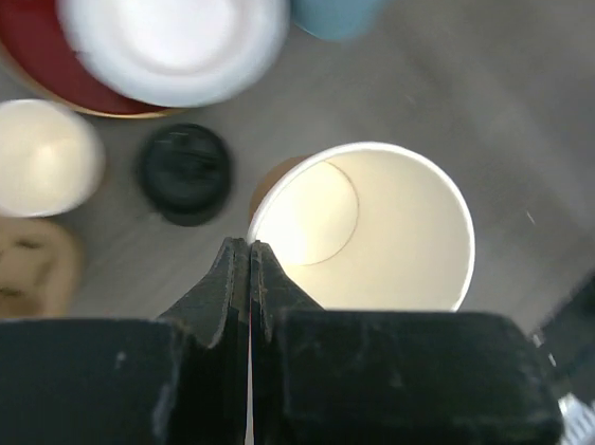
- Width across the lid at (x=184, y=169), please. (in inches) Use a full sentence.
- The physical width of the lid at (x=184, y=169) comes out to 3.8 inches.
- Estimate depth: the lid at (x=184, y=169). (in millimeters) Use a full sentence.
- Relative to the camera, the lid at (x=184, y=169) sits at a depth of 377 millimeters.
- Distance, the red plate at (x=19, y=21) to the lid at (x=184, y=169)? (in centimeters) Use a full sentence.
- The distance from the red plate at (x=19, y=21) to the lid at (x=184, y=169) is 24.5 centimeters.
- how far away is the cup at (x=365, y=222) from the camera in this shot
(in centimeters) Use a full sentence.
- Relative to the camera, the cup at (x=365, y=222) sits at a depth of 21.2 centimeters.
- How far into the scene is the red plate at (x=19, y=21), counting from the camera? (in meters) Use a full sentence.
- From the viewpoint of this photo, the red plate at (x=19, y=21) is 0.426 meters away.
